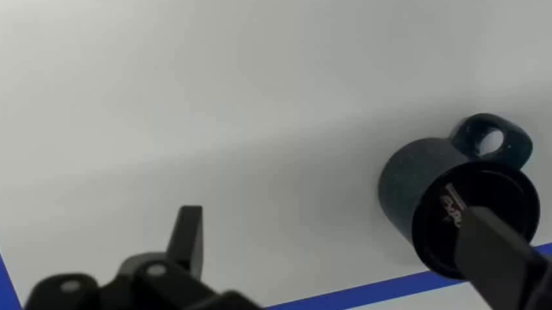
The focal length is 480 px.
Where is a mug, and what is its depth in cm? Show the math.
Pixel: (440, 179)
Opposite edges: (400, 231), (528, 159)
Apparent size = sqrt((528 - 400)**2 + (231 - 159)**2) = 147 px
True size ~ 11.3 cm
Depth = focal length * true size / apparent size = 480 * 11.3 / 147 = 36.9 cm
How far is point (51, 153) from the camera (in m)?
0.416
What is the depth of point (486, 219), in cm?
14.3
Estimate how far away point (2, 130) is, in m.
0.406
